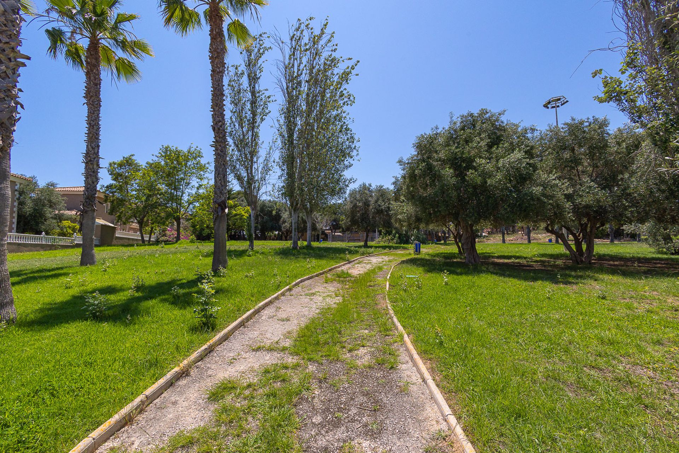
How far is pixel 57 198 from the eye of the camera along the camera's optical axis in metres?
32.9

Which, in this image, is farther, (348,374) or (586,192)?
(586,192)

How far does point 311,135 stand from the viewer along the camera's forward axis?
21.1 m

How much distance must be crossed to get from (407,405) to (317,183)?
2032cm

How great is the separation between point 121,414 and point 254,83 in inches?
813

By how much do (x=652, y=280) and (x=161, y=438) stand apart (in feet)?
49.9

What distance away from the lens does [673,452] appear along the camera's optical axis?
7.66 ft

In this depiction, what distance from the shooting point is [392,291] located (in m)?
8.71

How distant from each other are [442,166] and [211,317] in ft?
43.7

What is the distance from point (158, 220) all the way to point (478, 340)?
112ft

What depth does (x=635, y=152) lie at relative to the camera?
6359mm

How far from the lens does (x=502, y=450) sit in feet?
7.89

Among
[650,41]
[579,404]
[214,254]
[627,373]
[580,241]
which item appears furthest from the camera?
[580,241]

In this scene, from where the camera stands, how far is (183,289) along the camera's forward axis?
784 cm

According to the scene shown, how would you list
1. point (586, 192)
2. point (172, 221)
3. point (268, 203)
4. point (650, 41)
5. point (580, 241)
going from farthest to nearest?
point (268, 203) > point (172, 221) > point (580, 241) > point (586, 192) > point (650, 41)

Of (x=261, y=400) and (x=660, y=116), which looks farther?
(x=660, y=116)

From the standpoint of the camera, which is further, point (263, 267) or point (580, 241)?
point (580, 241)

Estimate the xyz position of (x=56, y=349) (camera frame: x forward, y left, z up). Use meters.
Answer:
(4.22, 4.37, -1.89)

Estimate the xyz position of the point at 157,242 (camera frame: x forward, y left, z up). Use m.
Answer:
(28.91, 19.21, -1.74)

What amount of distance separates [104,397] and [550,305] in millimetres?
8840

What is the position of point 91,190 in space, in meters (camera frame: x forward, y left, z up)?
(11.66, 10.57, 1.51)

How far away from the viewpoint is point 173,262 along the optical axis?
12.5m

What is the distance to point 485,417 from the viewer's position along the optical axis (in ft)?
9.30
